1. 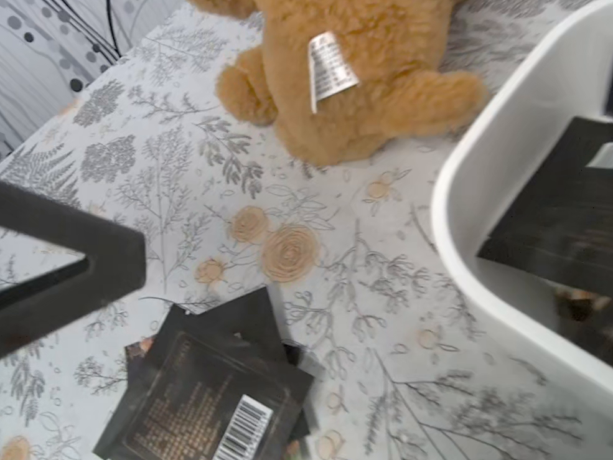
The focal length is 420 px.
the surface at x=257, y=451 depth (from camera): 18.8 cm
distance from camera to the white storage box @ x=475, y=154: 17.9 cm
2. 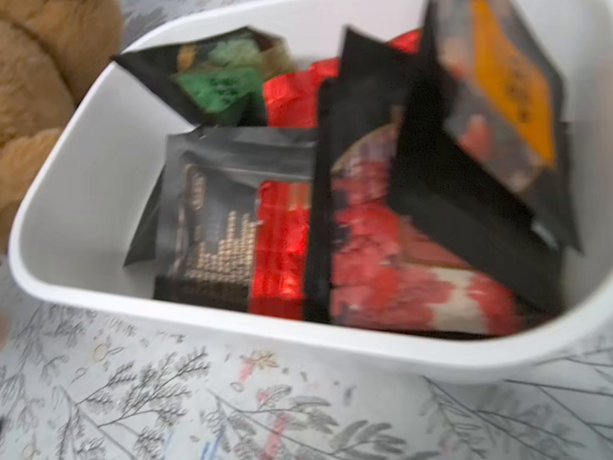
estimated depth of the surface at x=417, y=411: 15.9 cm
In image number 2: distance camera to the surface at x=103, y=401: 20.3 cm
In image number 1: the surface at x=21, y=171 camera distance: 42.2 cm
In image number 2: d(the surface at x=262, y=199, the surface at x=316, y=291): 4.4 cm
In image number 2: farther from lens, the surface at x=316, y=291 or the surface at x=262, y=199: the surface at x=262, y=199
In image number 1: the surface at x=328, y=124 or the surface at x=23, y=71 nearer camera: the surface at x=328, y=124
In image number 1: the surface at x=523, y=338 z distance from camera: 13.5 cm
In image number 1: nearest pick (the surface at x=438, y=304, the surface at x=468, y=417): the surface at x=468, y=417
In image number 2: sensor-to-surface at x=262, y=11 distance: 22.1 cm
